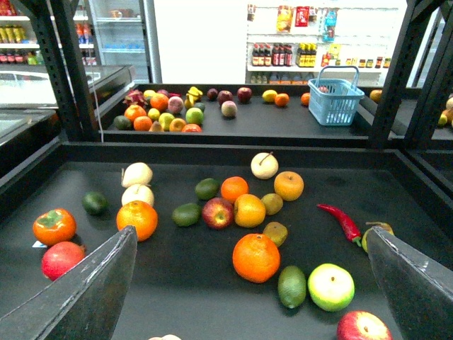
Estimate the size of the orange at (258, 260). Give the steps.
Real size ≈ 9.7 cm
Edge pixels: (239, 241), (273, 275)
Size in pixels = √((273 - 239)² + (275 - 241)²) = 48 px
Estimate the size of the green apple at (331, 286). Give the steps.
Real size ≈ 8.7 cm
Edge pixels: (331, 263), (331, 311)
Size in pixels = 311 - 263 = 48 px
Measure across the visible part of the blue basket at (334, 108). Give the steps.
Real size ≈ 26.5 cm
Edge pixels: (310, 95), (364, 95)
Size in pixels = 364 - 310 = 54 px
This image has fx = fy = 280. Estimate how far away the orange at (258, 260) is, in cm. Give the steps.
Distance = focal length × real size / size in pixels = 280 × 9.7 / 48 = 56.6 cm
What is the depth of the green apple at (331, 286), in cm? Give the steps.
Distance = focal length × real size / size in pixels = 280 × 8.7 / 48 = 50.8 cm
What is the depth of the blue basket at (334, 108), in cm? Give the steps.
Distance = focal length × real size / size in pixels = 280 × 26.5 / 54 = 137.4 cm
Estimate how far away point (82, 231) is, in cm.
71.1
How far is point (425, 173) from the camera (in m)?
0.87
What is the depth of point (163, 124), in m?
1.21
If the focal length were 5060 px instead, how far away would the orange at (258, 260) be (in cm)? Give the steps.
Distance = focal length × real size / size in pixels = 5060 × 9.7 / 48 = 1022.5 cm
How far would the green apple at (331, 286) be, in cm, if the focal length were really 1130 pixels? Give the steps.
Distance = focal length × real size / size in pixels = 1130 × 8.7 / 48 = 204.8 cm
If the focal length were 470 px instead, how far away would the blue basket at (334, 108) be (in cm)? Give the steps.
Distance = focal length × real size / size in pixels = 470 × 26.5 / 54 = 230.6 cm
